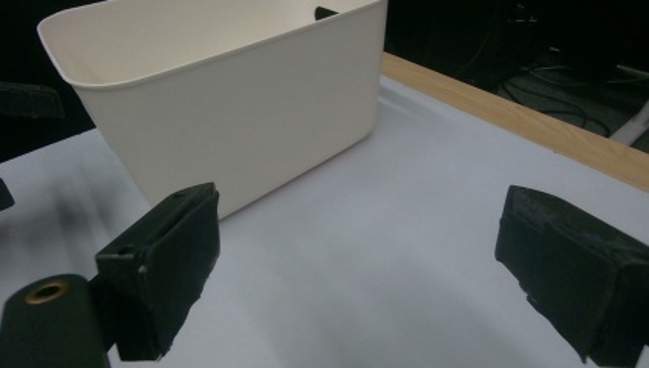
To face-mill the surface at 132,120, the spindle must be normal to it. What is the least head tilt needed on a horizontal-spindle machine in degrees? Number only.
5
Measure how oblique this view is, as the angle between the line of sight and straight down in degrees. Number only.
45
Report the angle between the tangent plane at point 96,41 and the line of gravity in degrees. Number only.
0
